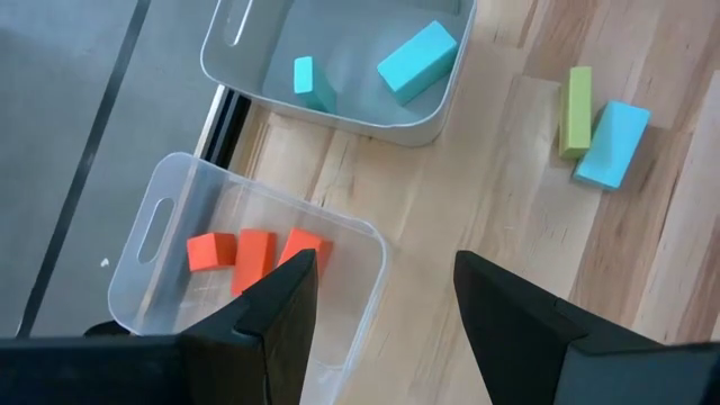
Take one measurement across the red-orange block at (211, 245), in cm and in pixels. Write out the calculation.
Physical size ~ 3.0 cm
Edges: (210, 233), (214, 267)
Size in pixels = sqrt((214 - 210)**2 + (267 - 233)**2) = 34 px
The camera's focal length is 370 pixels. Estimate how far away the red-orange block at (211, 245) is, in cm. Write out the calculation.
Depth = focal length * physical size / size in pixels = 370 * 3.0 / 34 = 32.6 cm
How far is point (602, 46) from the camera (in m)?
0.287
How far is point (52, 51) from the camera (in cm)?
169.4
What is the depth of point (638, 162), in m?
0.270
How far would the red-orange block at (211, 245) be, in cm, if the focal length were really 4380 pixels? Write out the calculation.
Depth = focal length * physical size / size in pixels = 4380 * 3.0 / 34 = 386.5 cm
